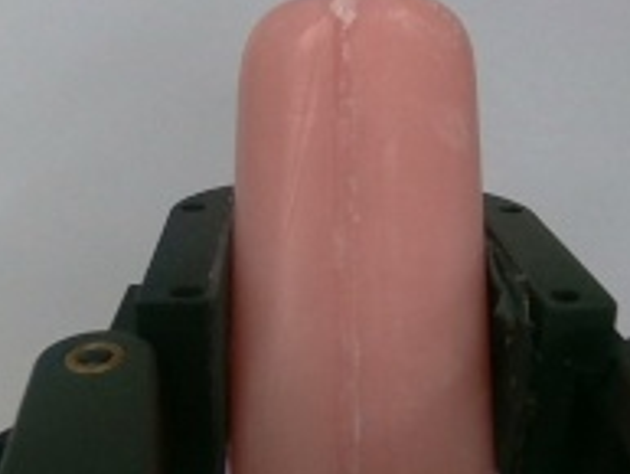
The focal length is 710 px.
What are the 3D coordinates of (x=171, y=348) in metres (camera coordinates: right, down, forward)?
(-0.016, 0.012, 0.078)

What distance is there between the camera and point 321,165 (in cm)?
7.9

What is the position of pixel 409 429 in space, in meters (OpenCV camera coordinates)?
(0.010, 0.020, 0.074)

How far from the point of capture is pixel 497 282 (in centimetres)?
8.6

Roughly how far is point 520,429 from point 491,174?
0.469ft

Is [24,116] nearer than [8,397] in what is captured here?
No

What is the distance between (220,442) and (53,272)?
5.30 inches

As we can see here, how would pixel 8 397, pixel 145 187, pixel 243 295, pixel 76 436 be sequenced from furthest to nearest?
pixel 145 187, pixel 8 397, pixel 243 295, pixel 76 436

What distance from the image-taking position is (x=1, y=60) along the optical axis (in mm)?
227

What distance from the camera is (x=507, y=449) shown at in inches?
3.18

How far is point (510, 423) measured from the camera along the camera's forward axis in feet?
0.26

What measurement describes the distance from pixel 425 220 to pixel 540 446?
2.8 centimetres

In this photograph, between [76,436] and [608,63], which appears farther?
[608,63]

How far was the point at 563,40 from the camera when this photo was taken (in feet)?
0.75

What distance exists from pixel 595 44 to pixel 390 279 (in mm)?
185

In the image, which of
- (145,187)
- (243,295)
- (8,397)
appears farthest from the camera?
(145,187)

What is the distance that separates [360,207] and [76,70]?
0.18 meters

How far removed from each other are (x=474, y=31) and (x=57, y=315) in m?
0.15

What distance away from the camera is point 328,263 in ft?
0.25

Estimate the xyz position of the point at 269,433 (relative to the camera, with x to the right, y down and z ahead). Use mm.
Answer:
(-5, 21, 77)

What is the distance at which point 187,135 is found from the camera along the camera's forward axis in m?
0.22

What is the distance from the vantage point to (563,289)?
0.257 ft
